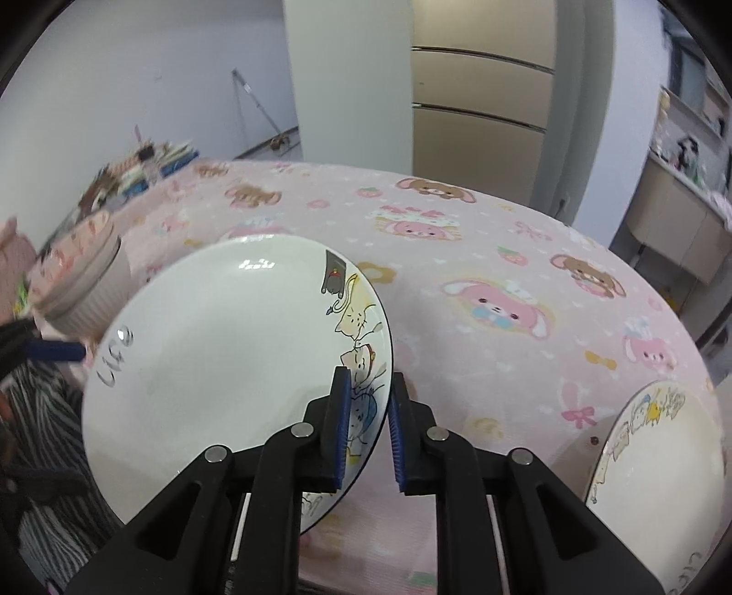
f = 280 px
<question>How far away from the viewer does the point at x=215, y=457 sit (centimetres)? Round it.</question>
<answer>6 centimetres</answer>
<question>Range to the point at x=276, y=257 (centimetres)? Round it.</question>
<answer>19 centimetres</answer>
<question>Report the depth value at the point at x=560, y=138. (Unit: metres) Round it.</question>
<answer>1.05 metres</answer>
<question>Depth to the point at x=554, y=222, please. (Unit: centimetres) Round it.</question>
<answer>28 centimetres</answer>
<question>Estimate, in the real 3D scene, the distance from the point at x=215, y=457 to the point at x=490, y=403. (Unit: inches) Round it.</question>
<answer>6 inches</answer>
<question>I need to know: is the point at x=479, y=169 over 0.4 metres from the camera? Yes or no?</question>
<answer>Yes</answer>
